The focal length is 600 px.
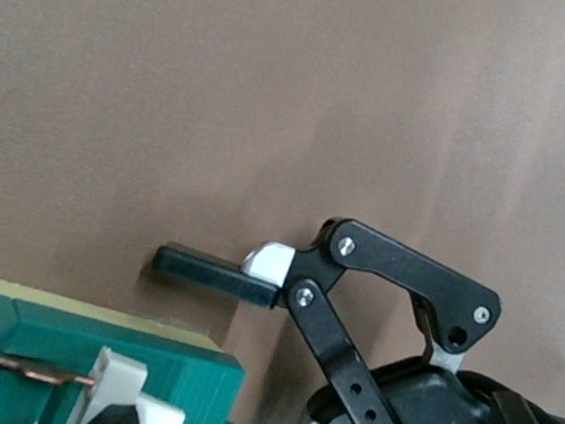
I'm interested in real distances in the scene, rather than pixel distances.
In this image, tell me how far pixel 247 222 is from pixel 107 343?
6.8 cm

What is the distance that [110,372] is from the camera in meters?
0.151

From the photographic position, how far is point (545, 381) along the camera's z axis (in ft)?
1.053

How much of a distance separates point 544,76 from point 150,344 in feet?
0.723

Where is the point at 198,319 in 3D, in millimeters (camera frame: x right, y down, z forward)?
(-28, 36, 208)

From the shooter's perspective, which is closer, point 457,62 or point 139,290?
point 139,290

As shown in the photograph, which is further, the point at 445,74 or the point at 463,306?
the point at 445,74

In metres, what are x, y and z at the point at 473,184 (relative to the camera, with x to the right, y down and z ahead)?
(0.087, -0.013, 0.264)

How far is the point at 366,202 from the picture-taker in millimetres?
234

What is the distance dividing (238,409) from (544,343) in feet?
0.600

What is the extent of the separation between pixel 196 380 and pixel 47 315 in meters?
0.044

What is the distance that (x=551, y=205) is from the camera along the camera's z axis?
29.7 cm

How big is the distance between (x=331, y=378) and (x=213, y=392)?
3.4 cm

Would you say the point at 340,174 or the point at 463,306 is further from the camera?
the point at 340,174

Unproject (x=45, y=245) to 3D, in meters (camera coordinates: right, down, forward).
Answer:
(-0.067, 0.009, 0.179)

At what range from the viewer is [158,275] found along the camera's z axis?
197mm

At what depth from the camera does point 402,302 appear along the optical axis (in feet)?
0.833

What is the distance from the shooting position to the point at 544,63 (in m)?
0.275

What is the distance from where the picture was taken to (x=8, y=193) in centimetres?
17.1

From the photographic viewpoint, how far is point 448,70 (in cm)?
24.4

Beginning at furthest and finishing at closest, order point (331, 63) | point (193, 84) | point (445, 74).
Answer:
point (445, 74) > point (331, 63) > point (193, 84)

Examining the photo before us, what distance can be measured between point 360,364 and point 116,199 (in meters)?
0.088

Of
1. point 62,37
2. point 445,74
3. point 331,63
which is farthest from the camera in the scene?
point 445,74
